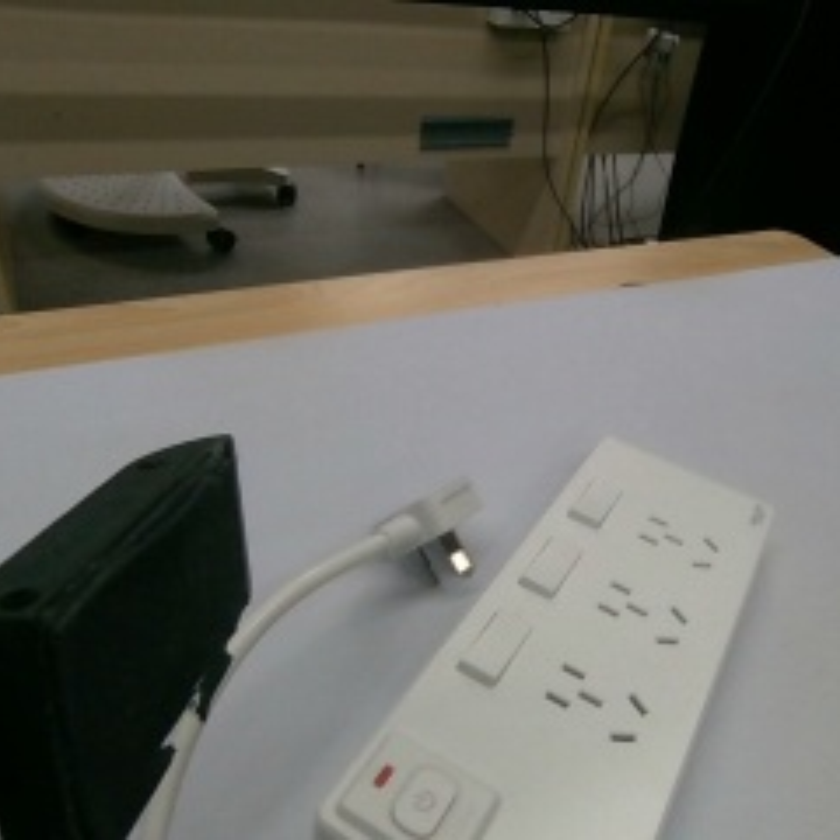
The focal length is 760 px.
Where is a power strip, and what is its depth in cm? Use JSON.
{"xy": [533, 740], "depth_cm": 23.2}
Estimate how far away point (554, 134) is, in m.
1.649
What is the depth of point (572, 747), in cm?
23.2
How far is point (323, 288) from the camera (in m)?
0.523
